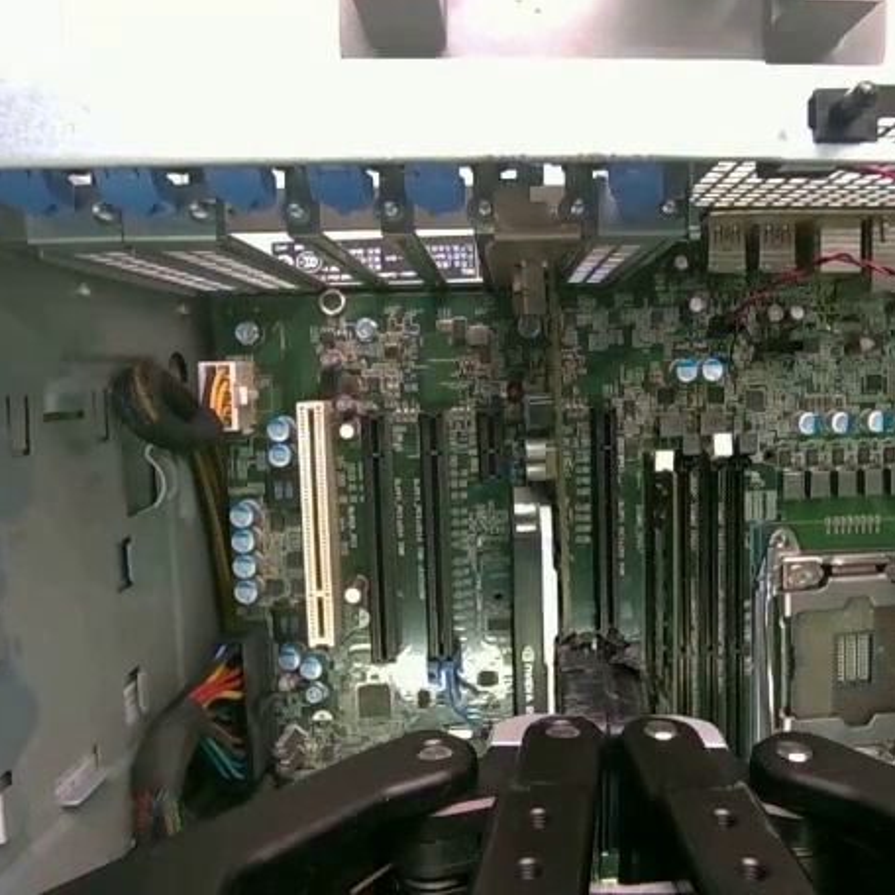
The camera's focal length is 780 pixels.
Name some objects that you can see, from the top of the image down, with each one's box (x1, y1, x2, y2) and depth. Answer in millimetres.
blue plastic clip: [606, 163, 667, 218], 161 mm
blue plastic clip: [304, 165, 373, 214], 157 mm
blue plastic clip: [404, 165, 465, 216], 158 mm
blue plastic clip: [204, 167, 277, 212], 155 mm
blue plastic clip: [94, 169, 179, 218], 155 mm
white PCI slot: [296, 402, 342, 648], 267 mm
black RAM slot: [589, 408, 618, 634], 280 mm
black RAM slot: [363, 414, 402, 663], 280 mm
black RAM slot: [418, 414, 457, 658], 278 mm
blue capacitor: [265, 416, 296, 444], 269 mm
blue capacitor: [267, 444, 294, 469], 269 mm
blue capacitor: [230, 500, 263, 528], 270 mm
blue capacitor: [232, 553, 257, 579], 270 mm
blue capacitor: [234, 577, 263, 606], 270 mm
blue capacitor: [277, 644, 302, 671], 276 mm
blue capacitor: [298, 654, 326, 681], 278 mm

